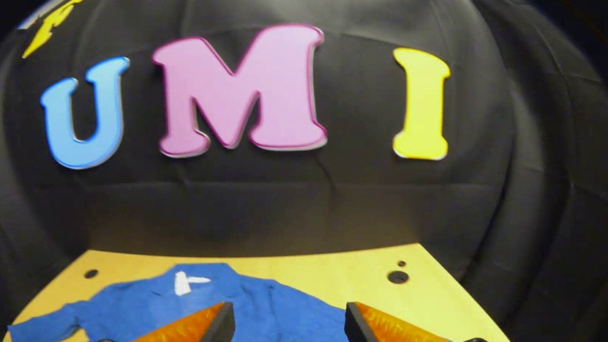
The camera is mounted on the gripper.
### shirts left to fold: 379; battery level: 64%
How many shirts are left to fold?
There are 379 shirts left to fold.

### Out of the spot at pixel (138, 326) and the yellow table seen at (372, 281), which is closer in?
I'd say the spot at pixel (138, 326).

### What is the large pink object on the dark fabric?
It is a large letter M.

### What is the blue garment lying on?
The yellow table

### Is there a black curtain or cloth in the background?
Yes, black fabric hangs in the background.

